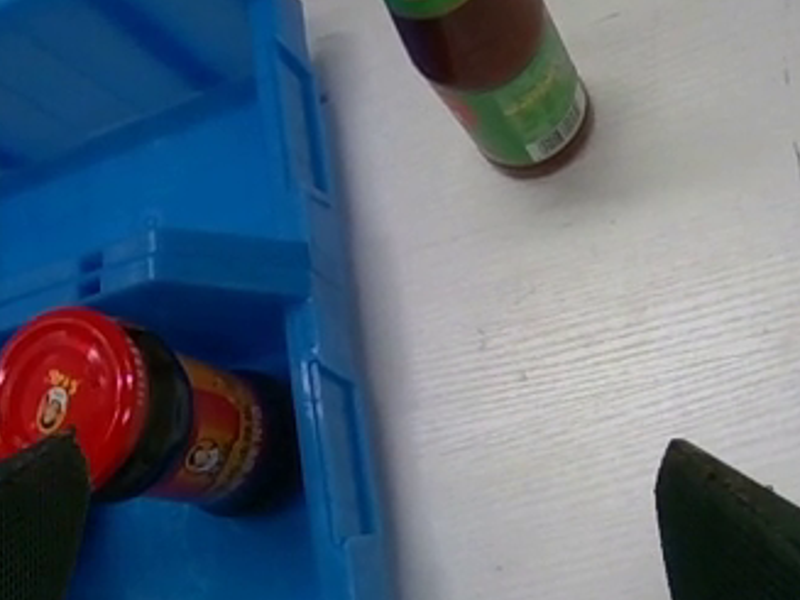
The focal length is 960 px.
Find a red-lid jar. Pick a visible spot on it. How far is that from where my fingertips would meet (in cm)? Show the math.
Where the fingertips would meet: at (368, 462), depth ≈ 14.9 cm
Red-lid jar: at (172, 427), depth ≈ 33.5 cm
Ahead = object depth − fingertip depth = 33.5 − 14.9 = 18.6 cm
Right of the fingertips ≈ -7.6 cm
Down from the fingertips ≈ 0.9 cm
Straight-line distance = √(ahead² + right² + down²) = √(18.6² + (-7.6)² + 0.9²) = 20.1 cm
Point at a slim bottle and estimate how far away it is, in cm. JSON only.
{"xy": [466, 3], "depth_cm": 31.2}
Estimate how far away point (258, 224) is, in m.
0.477
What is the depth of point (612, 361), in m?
0.395
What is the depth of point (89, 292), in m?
0.369
